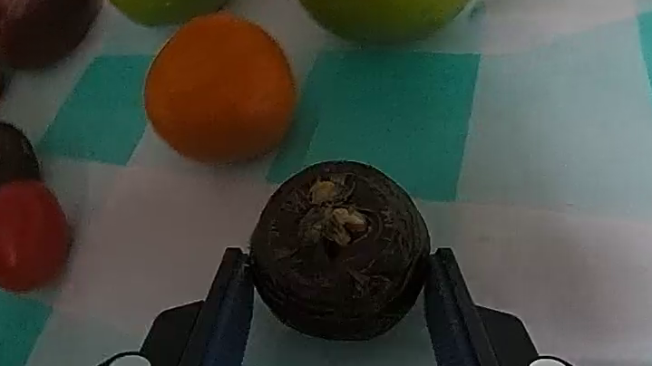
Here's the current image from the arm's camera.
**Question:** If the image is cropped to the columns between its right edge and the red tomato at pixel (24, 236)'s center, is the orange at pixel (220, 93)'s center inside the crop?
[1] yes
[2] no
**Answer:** 1

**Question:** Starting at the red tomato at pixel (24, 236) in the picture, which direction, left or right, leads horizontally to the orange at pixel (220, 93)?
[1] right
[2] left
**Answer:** 1

